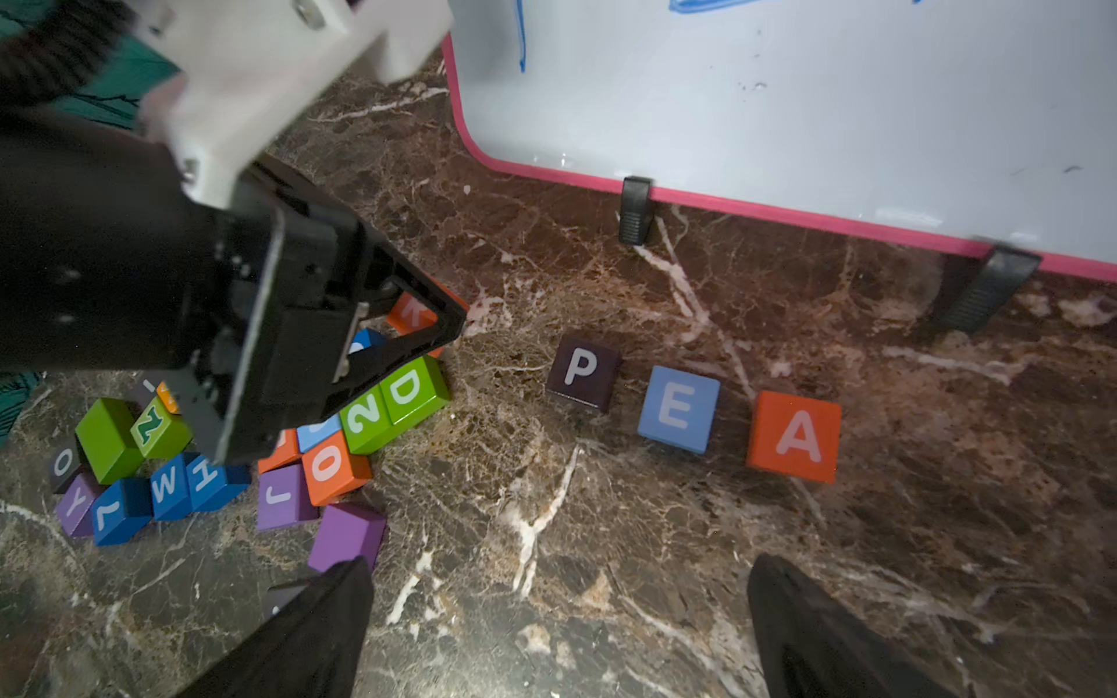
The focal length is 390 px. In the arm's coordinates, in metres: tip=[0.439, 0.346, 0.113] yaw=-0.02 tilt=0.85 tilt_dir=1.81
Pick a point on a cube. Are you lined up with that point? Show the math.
Cube: pixel (110, 449)
Spot straight below the gripper: (611, 550)
Gap right in the picture ≈ -0.349 m
Gap up in the picture ≈ 0.051 m
Picture right, in the arm's axes = (cos(yaw), sin(yaw)) = (cos(-0.02), sin(-0.02)) = (1.000, -0.020)
Picture up, in the arm's axes = (-sin(yaw), cos(yaw)) = (0.020, 1.000)
Move = gap right · picture right + gap up · picture up = -0.349 · (1.000, -0.020) + 0.051 · (0.020, 1.000) = (-0.348, 0.058) m
New position = tip + move = (0.439, 0.346) + (-0.348, 0.058) = (0.091, 0.404) m
Distance to move = √((-0.348)² + 0.058²) = 0.353 m
Lined up (within 0.02 m)? 0.353 ≥ 0.02, so no
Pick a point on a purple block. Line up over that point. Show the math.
Purple block: pixel (351, 531)
Spot straight below the gripper: (611, 550)
Gap right in the picture ≈ -0.133 m
Gap up in the picture ≈ 0.005 m
Picture right, in the arm's axes = (cos(yaw), sin(yaw)) = (cos(-0.02), sin(-0.02)) = (1.000, -0.020)
Picture up, in the arm's axes = (-sin(yaw), cos(yaw)) = (0.020, 1.000)
Move = gap right · picture right + gap up · picture up = -0.133 · (1.000, -0.020) + 0.005 · (0.020, 1.000) = (-0.133, 0.008) m
New position = tip + move = (0.439, 0.346) + (-0.133, 0.008) = (0.306, 0.354) m
Distance to move = √((-0.133)² + 0.008²) = 0.133 m
Lined up before the move (within 0.02 m)? 0.133 ≥ 0.02, so no
